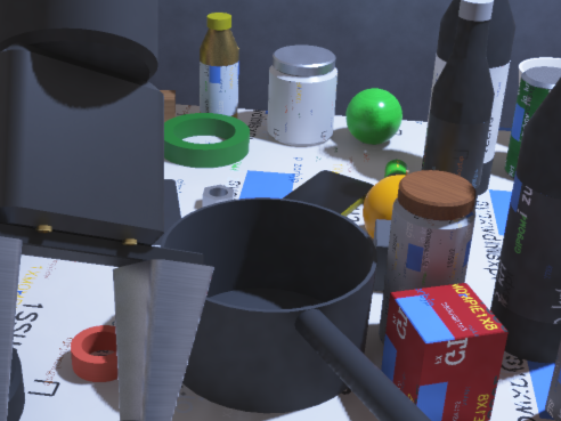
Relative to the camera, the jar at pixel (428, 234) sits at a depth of 67 cm.
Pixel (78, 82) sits 29 cm from the camera.
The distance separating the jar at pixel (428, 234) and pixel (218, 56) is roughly 50 cm.
